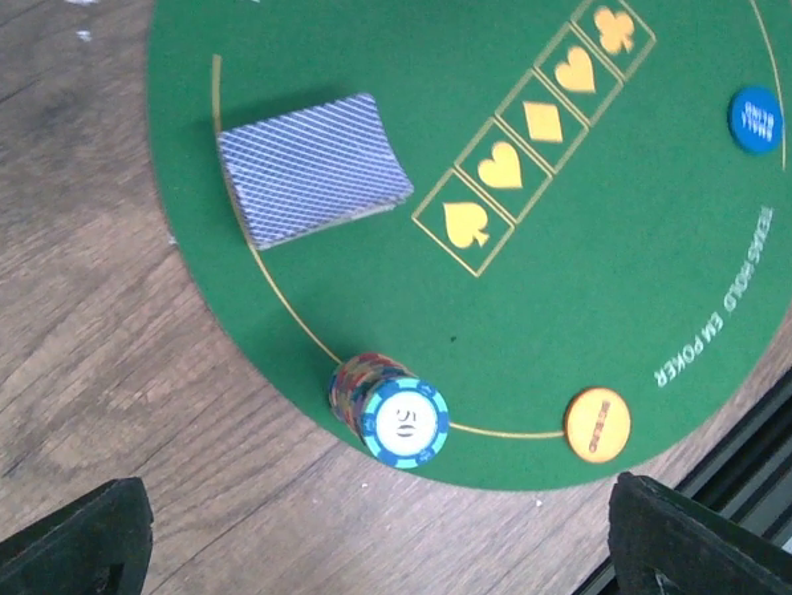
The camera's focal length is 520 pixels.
gripper translation to the blue-and-white diamond-backed card: Left: 33 mm; up: 28 mm; forward: 212 mm.
gripper translation to the blue disc near (756,120): Right: 283 mm; up: 44 mm; forward: 339 mm.
